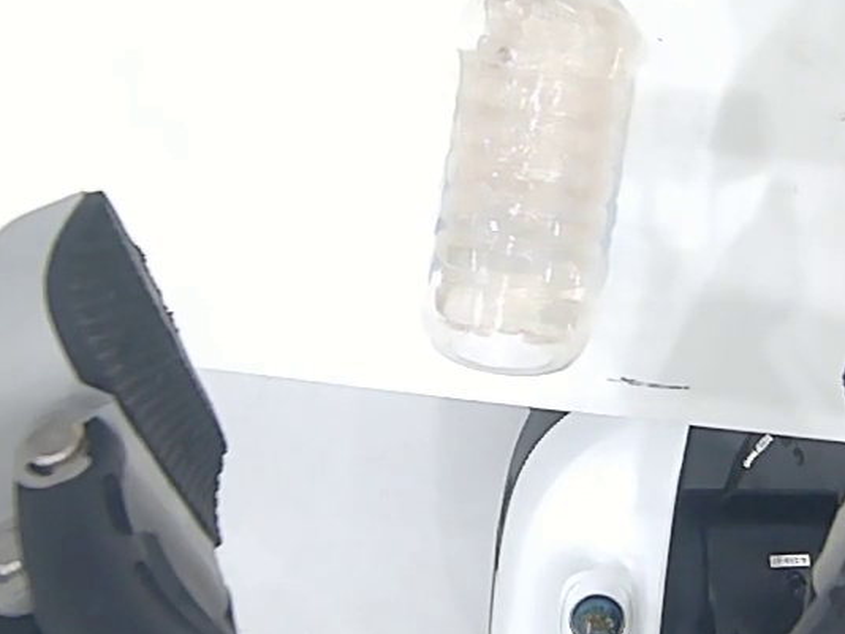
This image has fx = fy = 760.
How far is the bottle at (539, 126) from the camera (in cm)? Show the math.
Physical size ≈ 6.4 cm
Endpoints: (455, 114), (624, 138)
Size in pixels = √((624 − 455)² + (138 − 114)²) = 171 px
Depth = focal length × physical size ÷ size in pixels = 760 × 6.4 ÷ 171 = 28.4 cm
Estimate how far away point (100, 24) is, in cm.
32.1
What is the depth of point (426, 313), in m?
0.341
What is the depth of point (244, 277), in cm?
34.2
